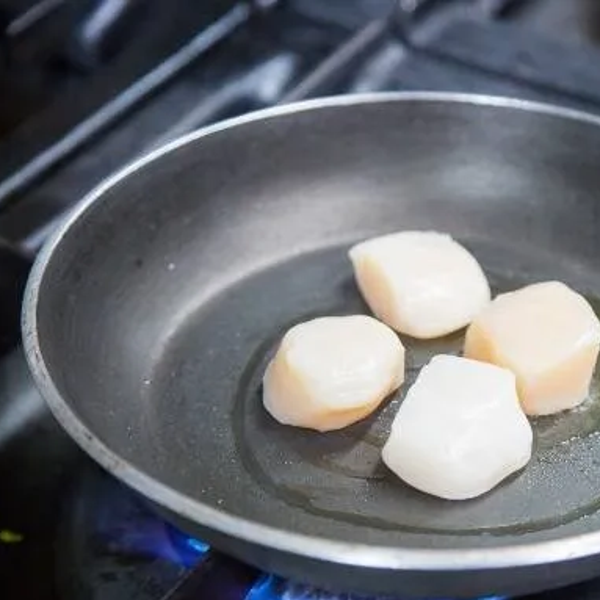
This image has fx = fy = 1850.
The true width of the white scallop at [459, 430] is 0.05 m.
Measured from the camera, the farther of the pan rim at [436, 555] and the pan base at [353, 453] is the pan base.
